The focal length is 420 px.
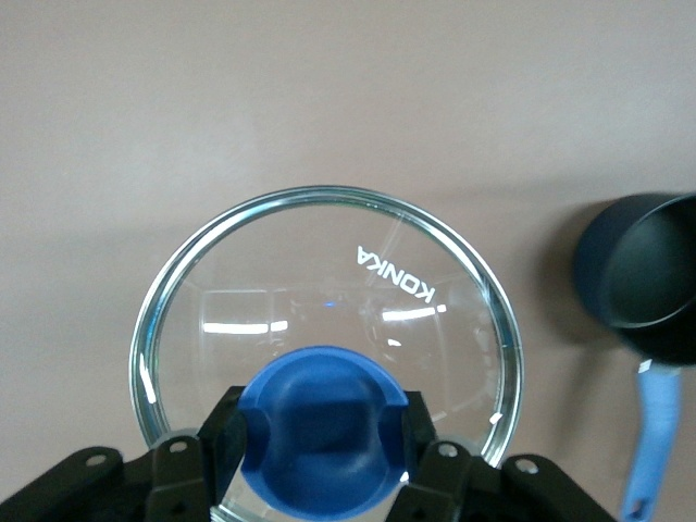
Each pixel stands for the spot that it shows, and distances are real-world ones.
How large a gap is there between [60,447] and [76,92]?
45.4cm

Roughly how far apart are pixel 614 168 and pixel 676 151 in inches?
2.49

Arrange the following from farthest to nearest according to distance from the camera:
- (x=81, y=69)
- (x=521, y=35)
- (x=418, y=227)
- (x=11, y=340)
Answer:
(x=11, y=340) > (x=81, y=69) > (x=521, y=35) > (x=418, y=227)

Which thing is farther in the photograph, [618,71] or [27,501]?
[618,71]

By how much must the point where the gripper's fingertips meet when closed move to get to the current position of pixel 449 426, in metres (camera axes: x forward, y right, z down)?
(0.192, 0.094, 0.074)

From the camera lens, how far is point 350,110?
0.449 meters

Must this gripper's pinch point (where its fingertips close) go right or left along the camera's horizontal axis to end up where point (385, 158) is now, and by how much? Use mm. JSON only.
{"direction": "right", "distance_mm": 47}

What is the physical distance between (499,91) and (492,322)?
334mm

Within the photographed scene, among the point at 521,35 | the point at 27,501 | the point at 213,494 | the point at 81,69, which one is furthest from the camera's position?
the point at 81,69

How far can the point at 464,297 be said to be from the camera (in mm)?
242

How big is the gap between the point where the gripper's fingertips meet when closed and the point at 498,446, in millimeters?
82

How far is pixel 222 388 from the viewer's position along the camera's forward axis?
38.3 centimetres

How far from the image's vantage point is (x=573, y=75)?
43.0 centimetres

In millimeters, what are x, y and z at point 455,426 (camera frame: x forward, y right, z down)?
(353, 87, 136)

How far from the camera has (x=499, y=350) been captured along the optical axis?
0.186 m

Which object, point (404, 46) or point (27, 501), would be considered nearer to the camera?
point (27, 501)

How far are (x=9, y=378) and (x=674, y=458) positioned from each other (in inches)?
33.25

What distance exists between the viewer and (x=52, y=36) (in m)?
0.448

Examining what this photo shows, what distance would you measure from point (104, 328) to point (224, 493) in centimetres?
47.3

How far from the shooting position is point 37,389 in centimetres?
54.3

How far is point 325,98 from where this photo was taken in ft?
1.468

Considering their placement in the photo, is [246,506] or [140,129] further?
[140,129]

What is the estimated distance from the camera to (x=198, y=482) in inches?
3.71

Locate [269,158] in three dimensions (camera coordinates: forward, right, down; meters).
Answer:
(0.464, -0.091, -0.118)

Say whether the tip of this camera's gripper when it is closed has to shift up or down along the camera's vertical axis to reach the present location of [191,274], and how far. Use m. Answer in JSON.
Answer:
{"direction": "up", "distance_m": 0.056}

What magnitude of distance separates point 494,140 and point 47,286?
1.808ft

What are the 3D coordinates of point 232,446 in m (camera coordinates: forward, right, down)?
(0.134, -0.038, 0.058)
